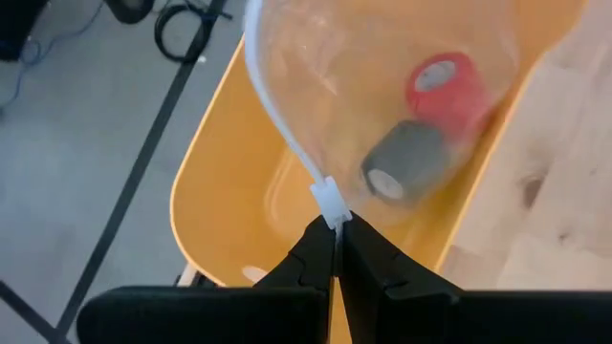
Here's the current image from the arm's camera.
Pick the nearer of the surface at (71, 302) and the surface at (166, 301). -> Pretty sure it's the surface at (166, 301).
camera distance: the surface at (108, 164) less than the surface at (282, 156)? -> No
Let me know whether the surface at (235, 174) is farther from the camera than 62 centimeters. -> No
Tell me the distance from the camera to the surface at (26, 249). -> Approximately 152.7 centimeters.
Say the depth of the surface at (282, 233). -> Estimated at 29.6 centimeters.
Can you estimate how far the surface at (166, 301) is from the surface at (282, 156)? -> Looks like 27.8 centimeters.
